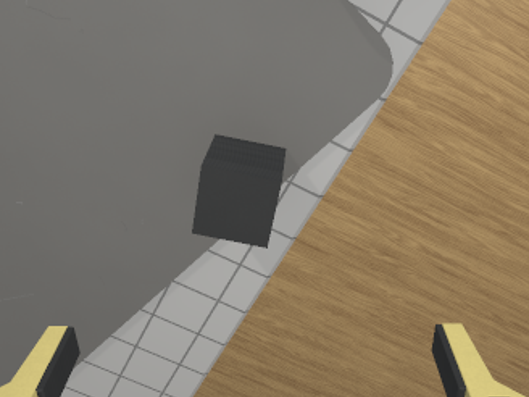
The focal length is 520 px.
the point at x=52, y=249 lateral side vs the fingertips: left
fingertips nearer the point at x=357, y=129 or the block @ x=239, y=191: block @ x=239, y=191
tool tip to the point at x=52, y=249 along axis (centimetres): 6.0
